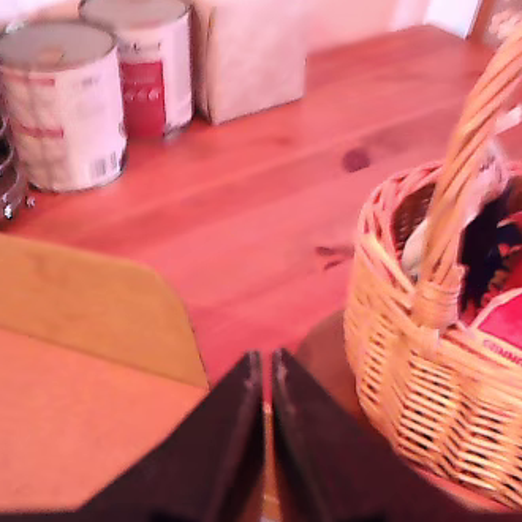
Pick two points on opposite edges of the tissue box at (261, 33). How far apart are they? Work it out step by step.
Actual span ≈ 11.4 cm
Opposite edges: (194, 50), (303, 24)
Span in pixels = √((303 − 194)² + (50 − 24)²) = 112 px
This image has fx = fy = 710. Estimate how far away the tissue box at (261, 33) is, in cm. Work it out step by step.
Depth = focal length × actual span / span in pixels = 710 × 11.4 / 112 = 72.3 cm
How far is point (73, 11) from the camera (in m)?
0.666
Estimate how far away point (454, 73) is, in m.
0.824
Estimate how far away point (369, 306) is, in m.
0.348
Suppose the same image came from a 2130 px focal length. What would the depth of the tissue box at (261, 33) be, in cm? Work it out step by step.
Depth = focal length × actual span / span in pixels = 2130 × 11.4 / 112 = 216.8 cm
